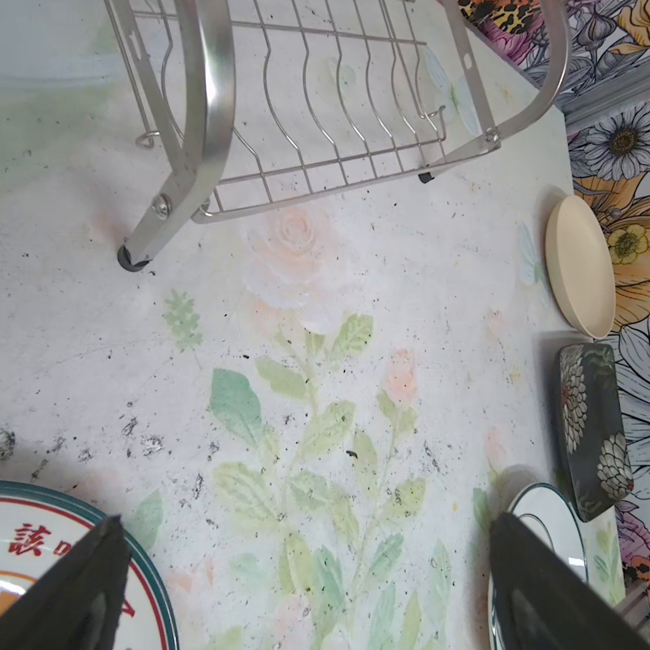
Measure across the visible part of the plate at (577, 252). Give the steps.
Real size: about 19.0 cm
Opposite edges: (562, 200), (596, 337)
Size in the image = sqrt((596 - 562)^2 + (337 - 200)^2) = 141 px
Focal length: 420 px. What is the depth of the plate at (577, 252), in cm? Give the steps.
Depth = focal length * real size / size in the image = 420 * 19.0 / 141 = 56.6 cm
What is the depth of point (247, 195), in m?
0.299
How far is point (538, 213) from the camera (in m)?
0.595
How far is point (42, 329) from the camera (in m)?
0.211
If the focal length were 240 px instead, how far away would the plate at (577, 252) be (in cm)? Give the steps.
Depth = focal length * real size / size in the image = 240 * 19.0 / 141 = 32.3 cm
